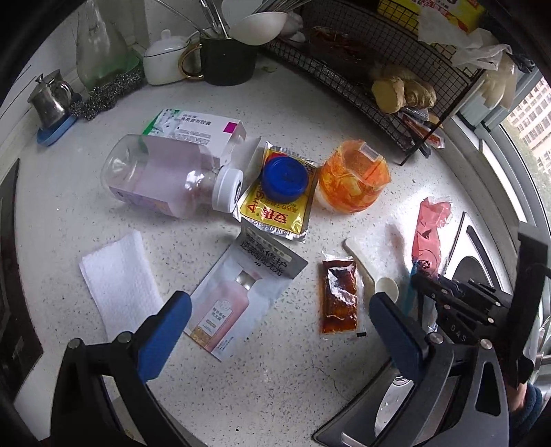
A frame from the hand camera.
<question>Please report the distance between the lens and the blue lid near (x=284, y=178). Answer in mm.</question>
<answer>183mm.</answer>
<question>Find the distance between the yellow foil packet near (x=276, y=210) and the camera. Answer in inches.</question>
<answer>7.6in.</answer>
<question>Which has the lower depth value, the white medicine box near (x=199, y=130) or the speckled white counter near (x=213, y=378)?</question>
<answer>The speckled white counter.</answer>
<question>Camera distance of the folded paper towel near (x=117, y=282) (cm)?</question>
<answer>14.5cm.</answer>
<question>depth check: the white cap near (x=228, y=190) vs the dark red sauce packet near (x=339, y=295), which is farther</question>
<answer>The dark red sauce packet.</answer>
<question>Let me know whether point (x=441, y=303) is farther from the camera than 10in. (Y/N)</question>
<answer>N.</answer>
